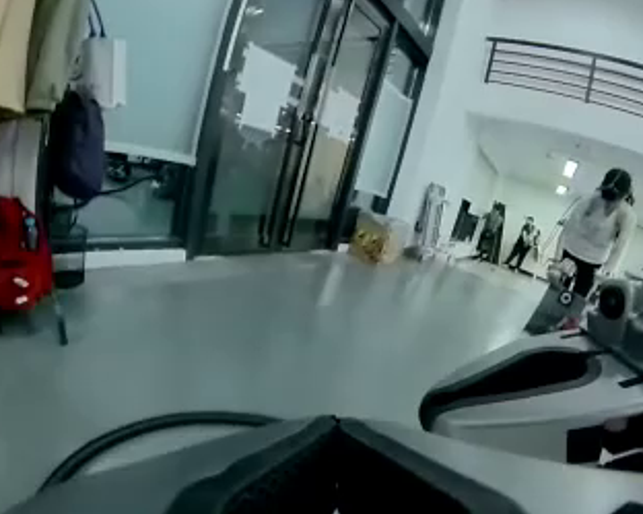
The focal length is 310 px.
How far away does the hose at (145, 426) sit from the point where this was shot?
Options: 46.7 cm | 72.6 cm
72.6 cm
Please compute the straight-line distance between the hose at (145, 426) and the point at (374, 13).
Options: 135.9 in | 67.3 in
135.9 in
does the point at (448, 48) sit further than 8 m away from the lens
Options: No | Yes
No
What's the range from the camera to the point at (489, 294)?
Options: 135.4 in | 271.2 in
135.4 in
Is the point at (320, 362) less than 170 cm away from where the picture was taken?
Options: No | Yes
Yes
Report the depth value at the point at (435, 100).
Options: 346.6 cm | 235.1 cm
346.6 cm
